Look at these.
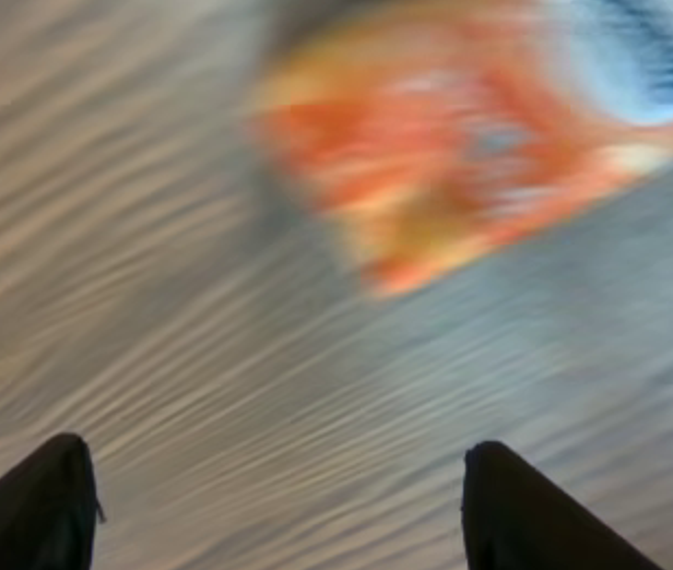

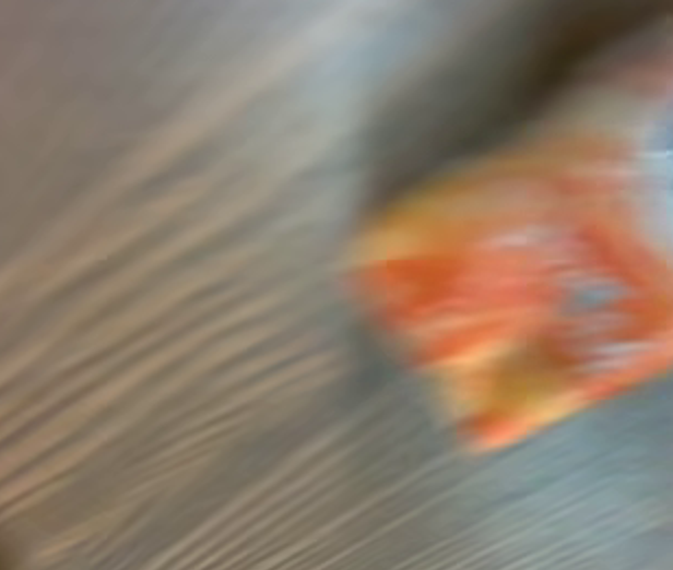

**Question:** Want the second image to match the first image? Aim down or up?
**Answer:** down

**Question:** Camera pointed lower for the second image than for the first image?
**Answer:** no

